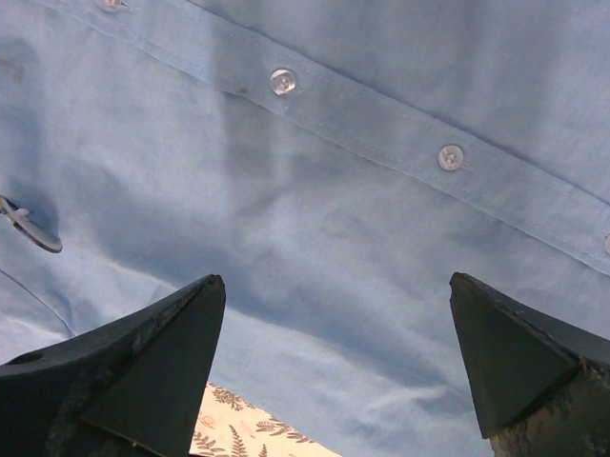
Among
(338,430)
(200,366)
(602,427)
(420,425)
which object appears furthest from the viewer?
(338,430)

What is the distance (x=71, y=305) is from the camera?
0.874ft

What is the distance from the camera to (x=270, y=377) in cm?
25.9

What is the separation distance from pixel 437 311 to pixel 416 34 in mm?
137

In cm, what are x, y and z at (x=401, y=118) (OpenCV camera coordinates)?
(4.4, -5.0, 18.6)

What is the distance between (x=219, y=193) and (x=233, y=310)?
2.79 inches

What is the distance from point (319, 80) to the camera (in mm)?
187

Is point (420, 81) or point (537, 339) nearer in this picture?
point (537, 339)

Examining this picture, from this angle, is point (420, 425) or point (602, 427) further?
point (420, 425)

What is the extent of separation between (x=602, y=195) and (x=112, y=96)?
9.43 inches

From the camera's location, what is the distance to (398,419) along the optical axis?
0.797 feet

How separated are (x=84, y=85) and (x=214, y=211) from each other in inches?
3.42

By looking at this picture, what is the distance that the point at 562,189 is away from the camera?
0.598ft

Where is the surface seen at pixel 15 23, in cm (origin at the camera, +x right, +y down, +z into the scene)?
(-13.4, -9.6, 20.3)

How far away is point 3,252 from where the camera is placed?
25.2 centimetres

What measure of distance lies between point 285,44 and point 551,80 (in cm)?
11.6

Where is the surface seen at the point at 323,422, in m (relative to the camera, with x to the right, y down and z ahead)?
(0.012, 0.125, 0.263)

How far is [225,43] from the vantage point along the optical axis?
0.621 feet

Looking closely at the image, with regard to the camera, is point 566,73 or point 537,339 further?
point 566,73

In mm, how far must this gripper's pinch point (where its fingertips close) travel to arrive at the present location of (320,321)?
91

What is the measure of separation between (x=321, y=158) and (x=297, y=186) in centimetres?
1.9

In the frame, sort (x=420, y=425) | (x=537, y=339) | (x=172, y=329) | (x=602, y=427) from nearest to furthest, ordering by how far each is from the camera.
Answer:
(x=602, y=427)
(x=537, y=339)
(x=172, y=329)
(x=420, y=425)

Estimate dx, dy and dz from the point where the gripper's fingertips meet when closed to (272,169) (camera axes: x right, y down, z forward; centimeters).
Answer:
(-2.8, -4.9, 5.9)

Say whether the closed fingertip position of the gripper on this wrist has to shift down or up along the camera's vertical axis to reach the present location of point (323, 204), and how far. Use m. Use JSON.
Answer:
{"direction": "up", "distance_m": 0.032}

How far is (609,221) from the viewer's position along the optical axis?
0.601 feet

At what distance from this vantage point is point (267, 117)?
199 millimetres

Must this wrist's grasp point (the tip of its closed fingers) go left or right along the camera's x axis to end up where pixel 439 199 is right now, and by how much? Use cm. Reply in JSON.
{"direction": "right", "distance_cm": 5.4}
